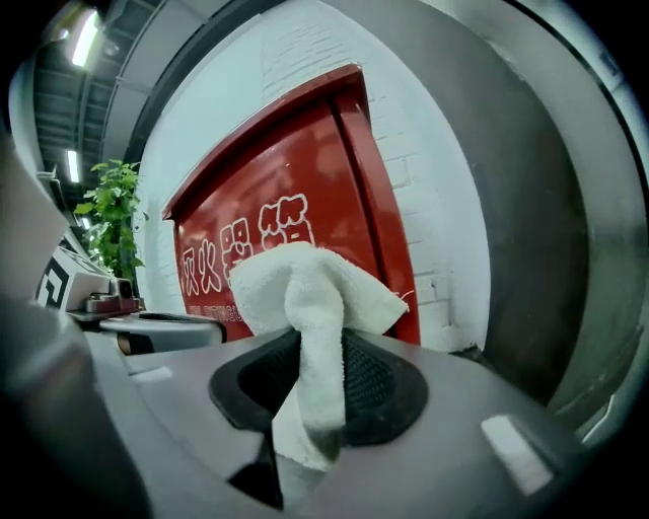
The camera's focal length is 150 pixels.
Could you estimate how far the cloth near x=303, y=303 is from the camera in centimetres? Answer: 9.2 cm
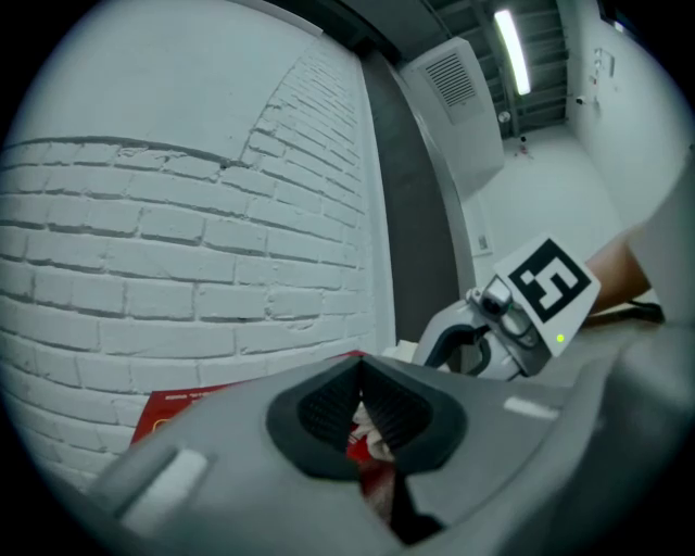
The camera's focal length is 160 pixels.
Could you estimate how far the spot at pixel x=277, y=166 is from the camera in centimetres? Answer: 32.8 cm
